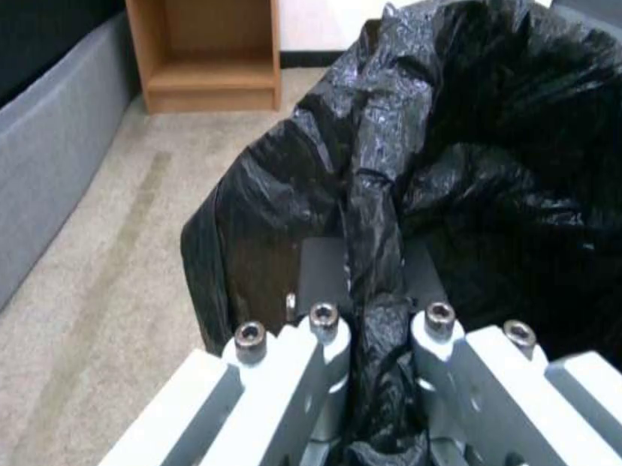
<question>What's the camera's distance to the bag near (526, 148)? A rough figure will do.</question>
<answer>Somewhere near 17 cm.</answer>
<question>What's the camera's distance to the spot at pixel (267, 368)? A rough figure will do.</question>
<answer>Somewhere near 8 cm.</answer>
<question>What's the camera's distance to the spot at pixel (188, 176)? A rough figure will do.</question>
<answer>Somewhere near 87 cm.</answer>
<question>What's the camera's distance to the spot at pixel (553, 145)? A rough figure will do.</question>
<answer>Somewhere near 17 cm.</answer>
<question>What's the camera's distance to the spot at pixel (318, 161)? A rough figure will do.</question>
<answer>Somewhere near 13 cm.</answer>
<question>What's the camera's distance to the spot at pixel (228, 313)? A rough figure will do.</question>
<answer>Somewhere near 17 cm.</answer>
